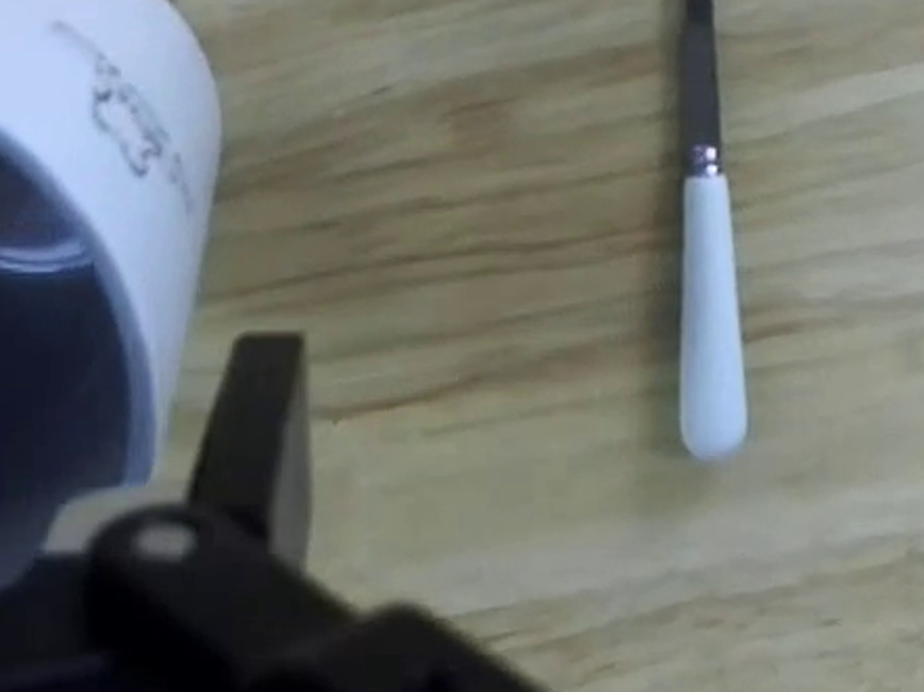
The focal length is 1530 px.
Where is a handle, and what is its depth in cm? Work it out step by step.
Location: (715, 362)
Endpoints: (713, 174), (713, 458)
Span in the image = 458 - 174 = 284 px
True span: about 5.9 cm
Distance from the camera = focal length * true span / span in the image = 1530 * 5.9 / 284 = 31.8 cm
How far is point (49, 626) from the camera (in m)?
0.113
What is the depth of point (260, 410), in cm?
13.8
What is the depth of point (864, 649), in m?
0.336
